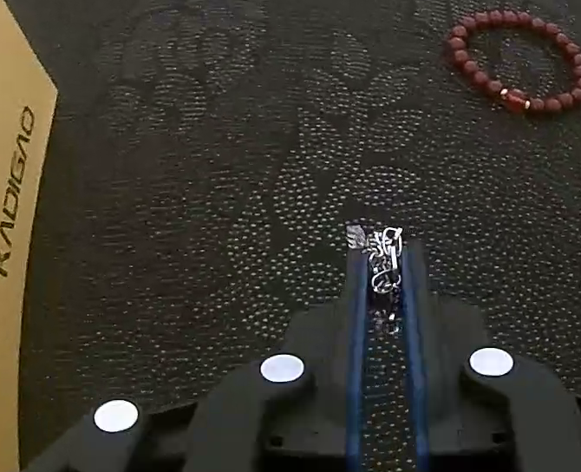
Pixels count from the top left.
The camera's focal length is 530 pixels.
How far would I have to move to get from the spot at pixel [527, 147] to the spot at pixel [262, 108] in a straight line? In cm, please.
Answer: I get 11.6 centimeters.
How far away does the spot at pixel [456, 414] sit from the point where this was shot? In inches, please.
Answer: Looks like 2.9 inches.
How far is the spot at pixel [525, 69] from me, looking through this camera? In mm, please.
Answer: Around 222 millimeters.
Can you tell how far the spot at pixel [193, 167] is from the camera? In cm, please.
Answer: 21.9 centimeters.
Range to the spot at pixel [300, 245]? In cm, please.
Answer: It's roughly 20.2 centimeters from the lens.
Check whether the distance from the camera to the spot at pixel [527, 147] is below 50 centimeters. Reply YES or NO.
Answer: YES
